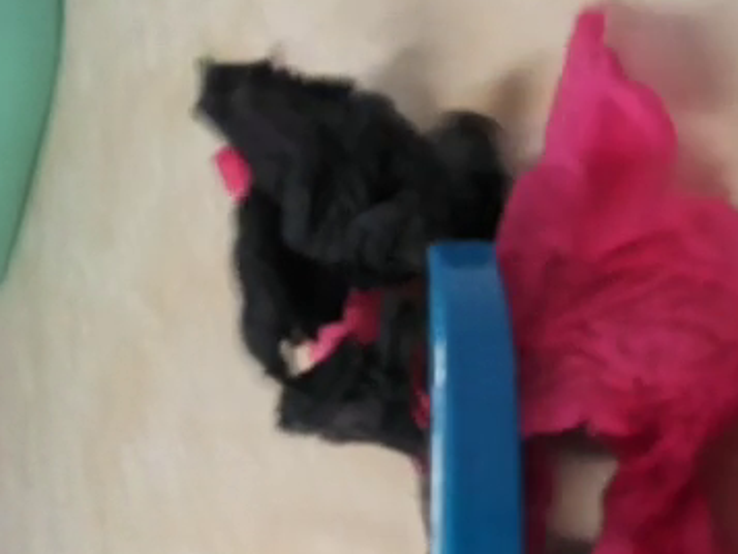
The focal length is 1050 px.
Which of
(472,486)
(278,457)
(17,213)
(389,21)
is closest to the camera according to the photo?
(472,486)

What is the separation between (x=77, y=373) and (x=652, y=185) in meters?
0.274

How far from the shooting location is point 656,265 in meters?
0.128

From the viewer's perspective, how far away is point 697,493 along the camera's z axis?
4.75 inches

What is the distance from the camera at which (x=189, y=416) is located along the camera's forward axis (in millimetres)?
280

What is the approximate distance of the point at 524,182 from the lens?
13.7 centimetres

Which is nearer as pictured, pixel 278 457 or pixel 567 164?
pixel 567 164

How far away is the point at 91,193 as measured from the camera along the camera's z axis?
348 millimetres

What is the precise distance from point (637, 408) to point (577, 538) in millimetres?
36

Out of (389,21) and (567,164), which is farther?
(389,21)

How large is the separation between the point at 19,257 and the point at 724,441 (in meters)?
0.357

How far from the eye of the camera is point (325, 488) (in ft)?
0.720

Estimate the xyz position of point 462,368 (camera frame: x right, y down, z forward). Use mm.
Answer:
(10, 10, 110)

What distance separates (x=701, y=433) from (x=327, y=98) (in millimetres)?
78

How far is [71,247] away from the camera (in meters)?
0.369

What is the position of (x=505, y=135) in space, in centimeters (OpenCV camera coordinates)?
(2.2, -2.3, 17.0)

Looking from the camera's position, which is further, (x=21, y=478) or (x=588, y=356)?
(x=21, y=478)

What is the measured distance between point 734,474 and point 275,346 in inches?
3.02

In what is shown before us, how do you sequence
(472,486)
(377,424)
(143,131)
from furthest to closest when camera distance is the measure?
1. (143,131)
2. (377,424)
3. (472,486)

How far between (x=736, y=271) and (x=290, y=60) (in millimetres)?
133

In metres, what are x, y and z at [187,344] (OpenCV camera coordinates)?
(-0.048, 0.018, 0.280)

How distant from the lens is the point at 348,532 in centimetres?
21.2

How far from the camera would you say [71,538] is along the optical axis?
0.376 meters
